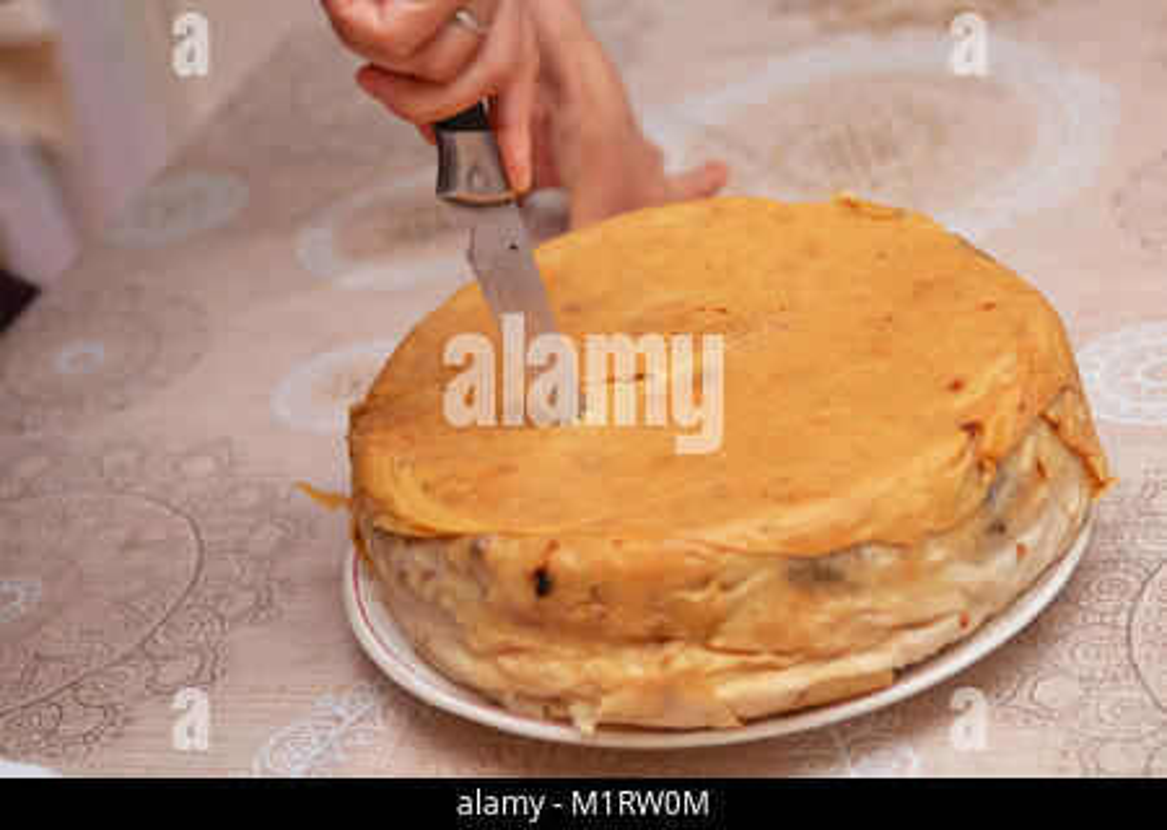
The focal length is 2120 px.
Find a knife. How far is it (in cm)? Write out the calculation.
Pixel: (491, 221)
Edge pixels: (452, 118), (574, 416)
Size in pixels = √((574 − 452)² + (416 − 118)²) = 322 px
True size ≈ 11.5 cm
Depth = focal length × true size ÷ size in pixels = 2120 × 11.5 ÷ 322 = 75.7 cm
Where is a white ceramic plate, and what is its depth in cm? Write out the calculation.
Pixel: (504, 719)
Edge pixels: (374, 662), (1059, 590)
Size in pixels = √((1059 − 374)² + (662 − 590)²) = 689 px
True size ≈ 23.9 cm
Depth = focal length × true size ÷ size in pixels = 2120 × 23.9 ÷ 689 = 73.5 cm
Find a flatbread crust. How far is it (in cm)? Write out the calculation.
Pixel: (781, 488)
Edge pixels: (377, 566), (1077, 379)
Size in pixels = √((1077 − 377)² + (566 − 379)²) = 725 px
True size ≈ 24.3 cm
Depth = focal length × true size ÷ size in pixels = 2120 × 24.3 ÷ 725 = 71.1 cm
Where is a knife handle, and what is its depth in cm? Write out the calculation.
Pixel: (470, 159)
Edge pixels: (460, 112), (483, 203)
Size in pixels = √((483 − 460)² + (203 − 112)²) = 94 px
True size ≈ 3.3 cm
Depth = focal length × true size ÷ size in pixels = 2120 × 3.3 ÷ 94 = 74.4 cm
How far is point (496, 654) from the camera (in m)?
0.71
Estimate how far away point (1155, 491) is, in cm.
79.9
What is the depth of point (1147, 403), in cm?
84.6
